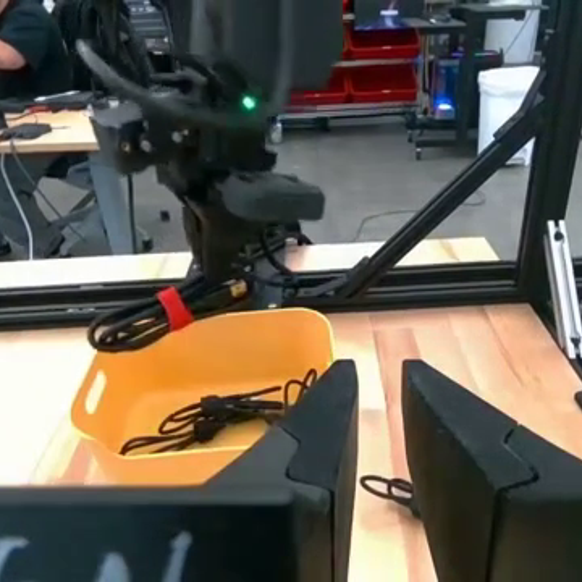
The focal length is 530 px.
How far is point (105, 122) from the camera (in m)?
0.298
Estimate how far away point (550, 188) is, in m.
0.565
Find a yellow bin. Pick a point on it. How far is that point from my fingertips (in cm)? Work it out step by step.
Where the fingertips would meet: at (382, 388), depth ≈ 11.0 cm
Yellow bin: at (249, 350), depth ≈ 50.2 cm
Ahead = object depth - fingertip depth = 50.2 - 11.0 = 39.2 cm
Right of the fingertips ≈ -9.1 cm
Down from the fingertips ≈ 3.2 cm
Total distance = √(ahead² + right² + down²) = √(39.2² + (-9.1)² + 3.2²) = 40.4 cm
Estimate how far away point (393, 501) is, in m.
0.404
